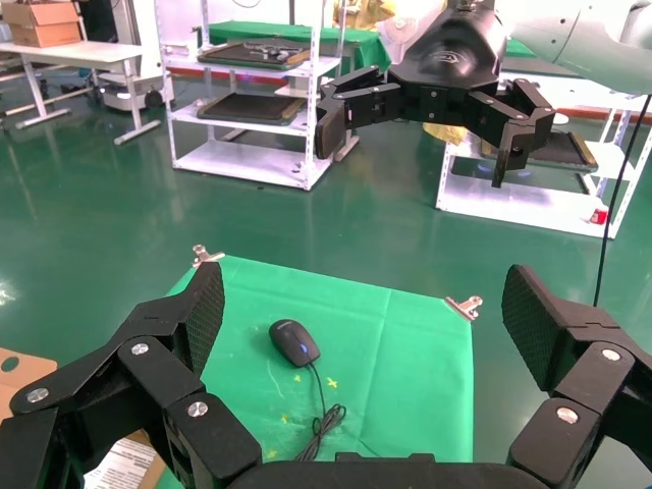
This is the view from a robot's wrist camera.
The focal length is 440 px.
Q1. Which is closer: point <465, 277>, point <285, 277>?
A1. Point <285, 277>

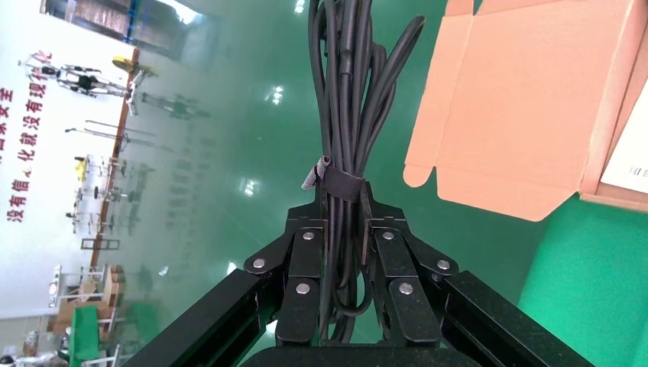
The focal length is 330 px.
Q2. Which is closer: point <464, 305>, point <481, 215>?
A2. Point <464, 305>

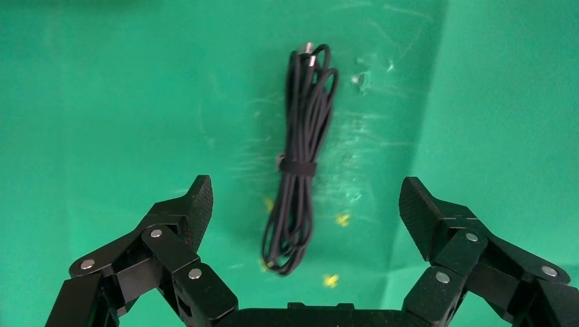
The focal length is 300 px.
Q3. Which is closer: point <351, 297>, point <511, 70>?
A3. Point <511, 70>

